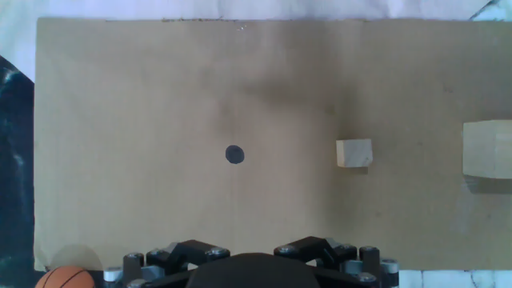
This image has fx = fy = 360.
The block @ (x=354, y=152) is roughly 3.8 centimeters across.
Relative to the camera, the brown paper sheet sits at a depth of 42.0 centimeters.
